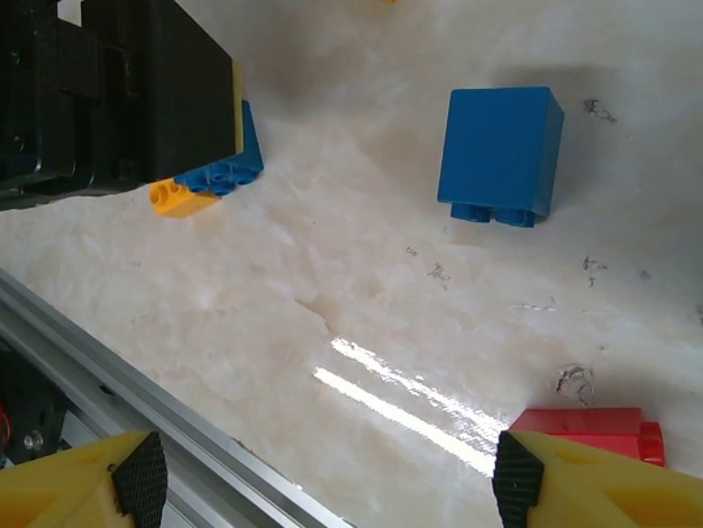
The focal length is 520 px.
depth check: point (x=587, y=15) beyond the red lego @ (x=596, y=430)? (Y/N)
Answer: Y
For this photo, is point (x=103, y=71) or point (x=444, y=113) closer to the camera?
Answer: Point (x=103, y=71)
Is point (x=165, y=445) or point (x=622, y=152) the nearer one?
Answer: Point (x=622, y=152)
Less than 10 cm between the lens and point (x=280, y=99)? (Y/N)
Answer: N
